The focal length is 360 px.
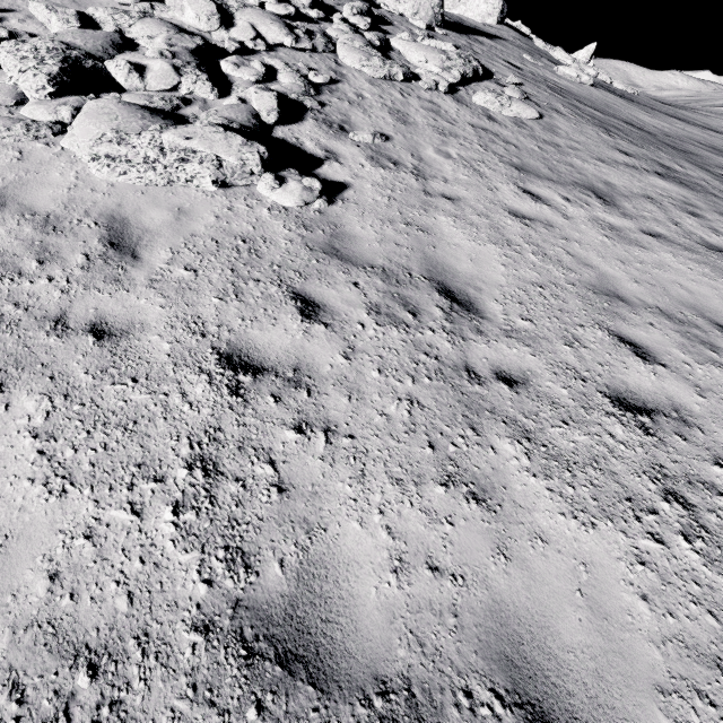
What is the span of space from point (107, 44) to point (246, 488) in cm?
903

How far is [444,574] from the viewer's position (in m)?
2.63

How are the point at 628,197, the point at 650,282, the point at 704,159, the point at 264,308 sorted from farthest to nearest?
1. the point at 704,159
2. the point at 628,197
3. the point at 650,282
4. the point at 264,308

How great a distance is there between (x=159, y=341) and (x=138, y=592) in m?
2.11

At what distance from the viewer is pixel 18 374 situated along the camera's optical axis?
310 cm

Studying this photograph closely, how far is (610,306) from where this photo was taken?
5.12 meters

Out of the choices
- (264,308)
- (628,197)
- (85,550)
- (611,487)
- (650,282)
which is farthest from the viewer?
(628,197)

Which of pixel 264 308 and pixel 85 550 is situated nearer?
pixel 85 550

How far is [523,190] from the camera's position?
7.38 metres

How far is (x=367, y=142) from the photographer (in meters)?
7.33

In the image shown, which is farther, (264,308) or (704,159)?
(704,159)

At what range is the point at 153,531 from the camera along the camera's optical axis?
254cm

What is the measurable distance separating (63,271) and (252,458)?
9.94ft

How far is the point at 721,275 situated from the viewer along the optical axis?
6.29 metres

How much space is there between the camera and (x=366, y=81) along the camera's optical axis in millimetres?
9344

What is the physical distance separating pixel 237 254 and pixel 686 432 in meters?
5.39

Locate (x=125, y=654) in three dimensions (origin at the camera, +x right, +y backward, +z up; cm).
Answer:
(-138, -212, -172)

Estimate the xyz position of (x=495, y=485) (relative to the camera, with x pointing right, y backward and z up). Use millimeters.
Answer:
(1161, -3135, -1073)

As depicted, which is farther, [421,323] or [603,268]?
[603,268]

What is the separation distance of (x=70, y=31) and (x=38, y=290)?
6767 millimetres

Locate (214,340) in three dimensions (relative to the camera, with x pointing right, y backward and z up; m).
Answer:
(-1.47, -3.60, 0.21)

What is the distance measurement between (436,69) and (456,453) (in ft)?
39.9

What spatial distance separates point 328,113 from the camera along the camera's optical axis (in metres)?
7.75
